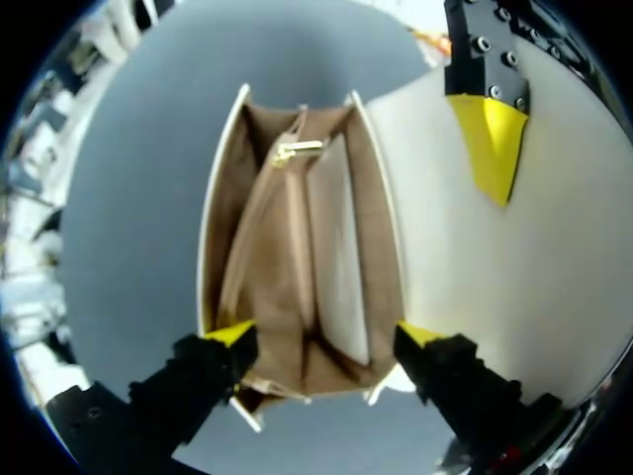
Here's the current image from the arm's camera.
> What's the straight distance from the point at <320, 73> over to the point at <291, 414>? Use centimetres. A rough figure will do.
46
> Now find how far the point at <365, 77> is from the point at <168, 127>. Use centimetres. A rough figure will do.
30
> How far are the point at <308, 421> and the point at <325, 89> from each other? Use centimetres. A rough figure will do.
44
> Is the point at <168, 127> farther from the camera than the point at <365, 77>, or is it the other way around?
point at <365, 77>
> hey which is further back, the point at <190, 188> or the point at <320, 73>
point at <320, 73>
